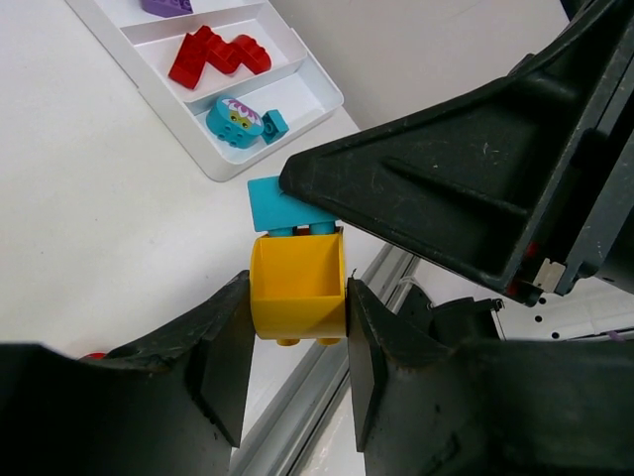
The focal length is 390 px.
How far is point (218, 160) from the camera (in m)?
0.414
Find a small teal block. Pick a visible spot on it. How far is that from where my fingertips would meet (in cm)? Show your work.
Where the fingertips would meet: at (301, 285), depth ≈ 14.9 cm
Small teal block: at (275, 126), depth ≈ 49.1 cm
Forward = object depth - fingertip depth = 49.1 - 14.9 = 34.2 cm
Right of the fingertips ≈ -4.6 cm
Down from the fingertips ≈ -16.2 cm
Total distance = √(forward² + right² + down²) = √(34.2² + (-4.6)² + (-16.2)²) = 38.1 cm
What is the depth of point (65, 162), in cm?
34.9
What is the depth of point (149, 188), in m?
0.389
